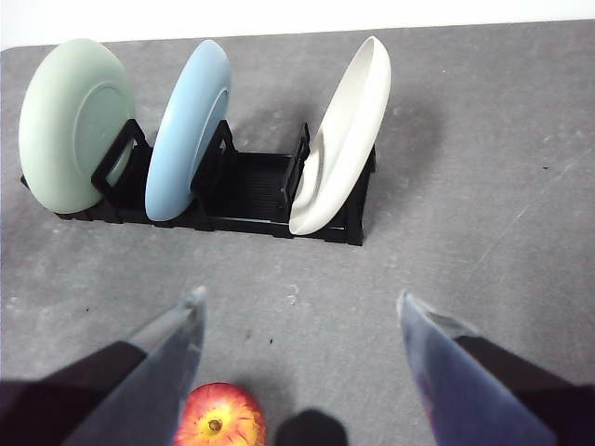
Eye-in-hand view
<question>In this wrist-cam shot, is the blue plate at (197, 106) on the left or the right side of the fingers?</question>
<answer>I'd say left.</answer>
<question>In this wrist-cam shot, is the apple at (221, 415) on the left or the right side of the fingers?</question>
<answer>I'd say left.</answer>
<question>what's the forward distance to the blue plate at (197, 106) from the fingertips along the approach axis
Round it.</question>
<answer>Looks like 11 inches.</answer>
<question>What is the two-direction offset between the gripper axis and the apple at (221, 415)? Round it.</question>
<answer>It's 2 inches left and 7 inches down.</answer>
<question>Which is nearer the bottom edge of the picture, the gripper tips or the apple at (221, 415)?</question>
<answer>The apple at (221, 415) is closer to the bottom edge than the gripper tips.</answer>
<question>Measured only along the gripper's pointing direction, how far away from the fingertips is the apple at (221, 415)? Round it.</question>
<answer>Estimated 5 inches.</answer>
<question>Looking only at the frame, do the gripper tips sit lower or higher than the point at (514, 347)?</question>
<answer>The gripper tips are higher in the frame.</answer>
